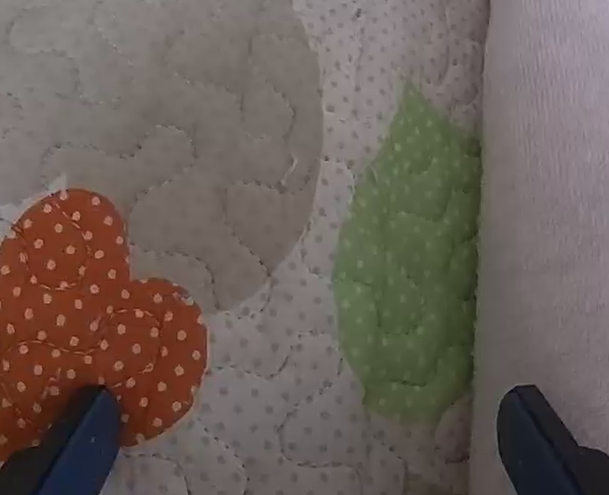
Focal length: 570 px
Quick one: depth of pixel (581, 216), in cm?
Looking through the camera, pixel (581, 216) is about 12.7 cm away.
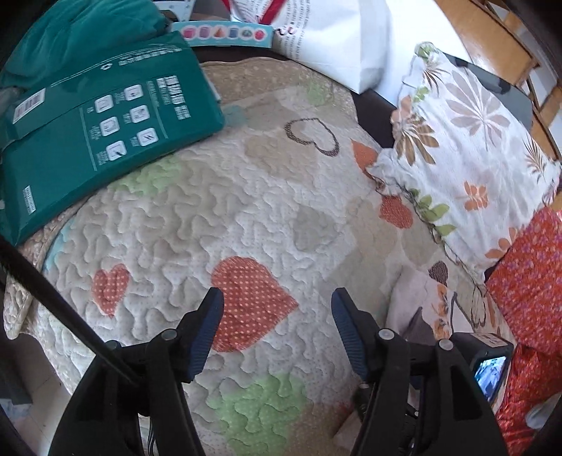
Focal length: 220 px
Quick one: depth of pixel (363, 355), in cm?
Looking through the camera, pixel (363, 355) is about 6.6 cm away.
